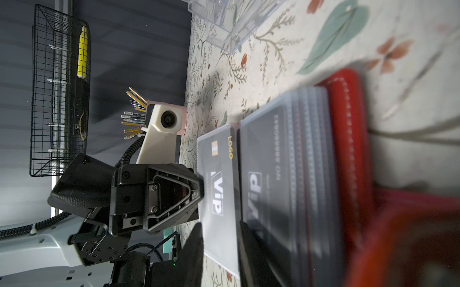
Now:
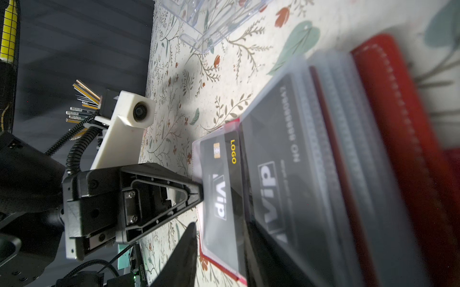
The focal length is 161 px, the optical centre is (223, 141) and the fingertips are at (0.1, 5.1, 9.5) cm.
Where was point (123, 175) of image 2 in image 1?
[149, 170]
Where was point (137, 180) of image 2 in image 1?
[157, 175]
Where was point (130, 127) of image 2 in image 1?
[161, 132]
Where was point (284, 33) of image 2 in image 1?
[318, 21]
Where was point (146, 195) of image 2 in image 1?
[167, 190]
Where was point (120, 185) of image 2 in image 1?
[147, 179]
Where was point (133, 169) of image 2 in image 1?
[157, 166]
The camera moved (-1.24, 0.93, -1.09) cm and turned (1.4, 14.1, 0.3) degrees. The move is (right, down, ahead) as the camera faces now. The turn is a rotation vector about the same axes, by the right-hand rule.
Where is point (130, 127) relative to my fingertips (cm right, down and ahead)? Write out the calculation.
In image 1: (161, 132)
Lens distortion: small
Corrected for the turn = (161, 132) rotated by (-1.4, -14.1, -0.3) degrees = (110, 135)
Parallax in x = 110 - 130 = -20 px
Pixels from centre = 110 - 223 = -113 px
Depth = (focal length * move right - pixels from centre * move ahead) / parallax = (161 * (-1.24) - (-113) * (-1.09)) / (-20) = (-199.64 - 123.17) / (-20) = -322.81 / (-20) = 16.1 cm
Right of the camera = (x - centre x) * depth / focal length = (130 - 223) * 16.1 / 161 = -9.3 cm
Down from the camera = (y - centre y) * depth / focal length = (127 - 141) * 16.1 / 161 = -1.4 cm
From the fingertips = (right, down, depth) - fingertips = (-9.3, -1.4, 16.1) - (0.1, 5.1, 9.5) = (-9.4, -6.5, 6.6) cm
Between the fingers? no
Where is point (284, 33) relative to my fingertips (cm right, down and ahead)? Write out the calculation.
In image 1: (318, 21)
Lens distortion: small
Corrected for the turn = (318, 21) rotated by (-1.4, -14.1, -0.3) degrees = (269, 38)
Parallax in x = 269 - 284 = -15 px
Pixels from centre = 269 - 223 = 46 px
Depth = (focal length * move right - pixels from centre * move ahead) / parallax = (161 * (-1.24) - 46 * (-1.09)) / (-15) = (-199.64 - (-50.14)) / (-15) = -149.5 / (-15) = 10.0 cm
Right of the camera: about 3.8 cm
Down from the camera: about -6.3 cm
From the fingertips = (right, down, depth) - fingertips = (3.8, -6.3, 10.0) - (0.1, 5.1, 9.5) = (3.7, -11.4, 0.5) cm
Between the fingers? no
